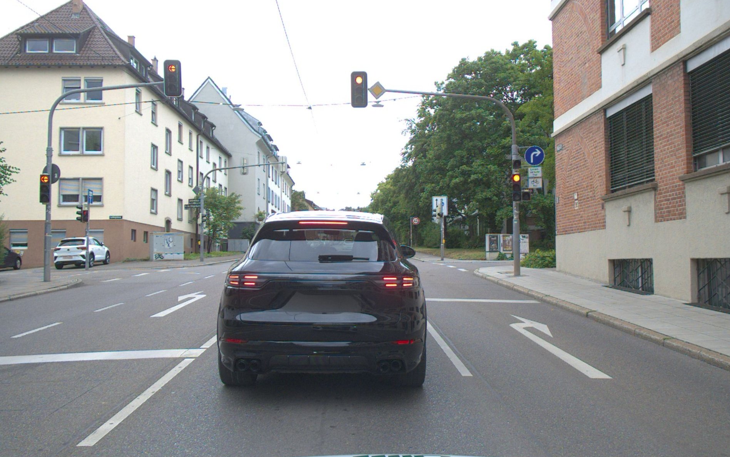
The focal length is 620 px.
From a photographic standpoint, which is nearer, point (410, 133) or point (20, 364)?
point (20, 364)

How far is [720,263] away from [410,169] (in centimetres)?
4435

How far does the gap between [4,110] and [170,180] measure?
1210cm

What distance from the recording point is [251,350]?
541 cm

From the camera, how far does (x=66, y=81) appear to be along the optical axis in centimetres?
3726

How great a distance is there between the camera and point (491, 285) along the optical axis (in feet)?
58.0

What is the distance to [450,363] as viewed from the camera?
710cm

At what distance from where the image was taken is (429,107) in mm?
45357

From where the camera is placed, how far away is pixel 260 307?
17.7 ft

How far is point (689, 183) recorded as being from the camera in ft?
39.6

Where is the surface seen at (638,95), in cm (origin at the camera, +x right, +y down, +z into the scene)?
(637, -295, 1443)

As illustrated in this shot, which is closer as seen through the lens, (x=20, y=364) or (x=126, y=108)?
(x=20, y=364)

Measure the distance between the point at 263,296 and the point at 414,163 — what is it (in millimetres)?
48809

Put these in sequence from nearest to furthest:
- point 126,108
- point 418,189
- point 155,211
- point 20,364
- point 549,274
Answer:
point 20,364 → point 549,274 → point 126,108 → point 155,211 → point 418,189

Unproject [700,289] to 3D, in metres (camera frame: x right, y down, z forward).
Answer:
(6.45, 1.12, 11.93)

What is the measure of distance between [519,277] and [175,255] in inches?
1020

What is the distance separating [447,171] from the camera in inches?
1721

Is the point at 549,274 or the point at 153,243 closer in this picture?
the point at 549,274

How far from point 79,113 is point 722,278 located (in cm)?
3574

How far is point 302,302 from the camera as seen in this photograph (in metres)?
5.32

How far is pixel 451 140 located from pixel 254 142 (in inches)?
1230

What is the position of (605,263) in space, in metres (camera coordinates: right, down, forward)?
(6.29, 0.87, 16.20)

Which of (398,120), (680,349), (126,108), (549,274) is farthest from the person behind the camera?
(398,120)
